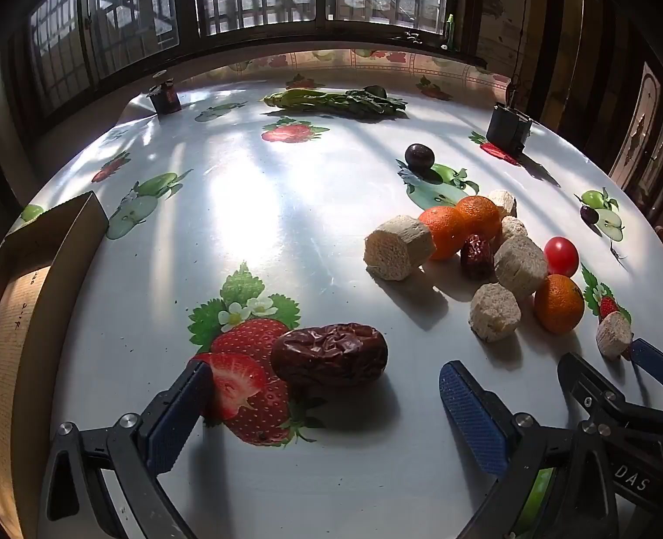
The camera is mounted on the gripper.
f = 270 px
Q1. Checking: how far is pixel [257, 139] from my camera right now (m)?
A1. 0.255m

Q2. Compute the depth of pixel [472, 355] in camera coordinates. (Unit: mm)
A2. 112mm

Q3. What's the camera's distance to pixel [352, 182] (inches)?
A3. 7.8in

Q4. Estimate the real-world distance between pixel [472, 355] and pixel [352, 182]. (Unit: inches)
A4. 5.8in

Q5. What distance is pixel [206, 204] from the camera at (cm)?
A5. 18.2cm

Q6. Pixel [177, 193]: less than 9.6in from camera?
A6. yep

